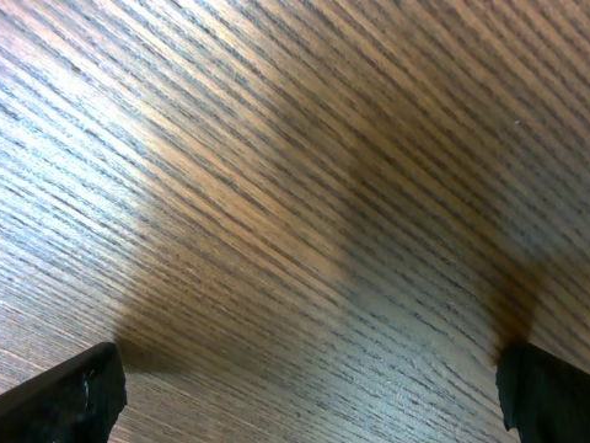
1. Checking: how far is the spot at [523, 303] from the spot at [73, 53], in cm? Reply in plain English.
The Euclidean distance from the spot at [523, 303] to the spot at [73, 53] measures 10.7 cm.
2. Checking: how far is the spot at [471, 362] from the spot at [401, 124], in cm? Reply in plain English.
The Euclidean distance from the spot at [471, 362] to the spot at [401, 124] measures 6.4 cm.
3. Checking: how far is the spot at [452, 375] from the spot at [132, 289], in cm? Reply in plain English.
The Euclidean distance from the spot at [452, 375] to the spot at [132, 289] measures 8.2 cm.
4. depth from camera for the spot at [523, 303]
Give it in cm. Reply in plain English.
The spot at [523, 303] has a depth from the camera of 9.0 cm.
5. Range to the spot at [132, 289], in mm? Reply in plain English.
From where the picture was taken, the spot at [132, 289] is about 95 mm away.
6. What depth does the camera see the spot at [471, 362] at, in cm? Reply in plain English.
Seen from the camera, the spot at [471, 362] lies at a depth of 9.9 cm.
